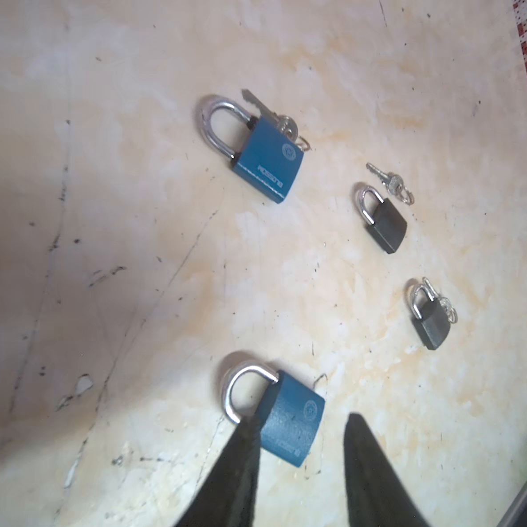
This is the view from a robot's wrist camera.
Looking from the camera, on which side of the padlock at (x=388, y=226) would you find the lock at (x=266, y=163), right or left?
Left
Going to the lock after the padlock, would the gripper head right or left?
Left
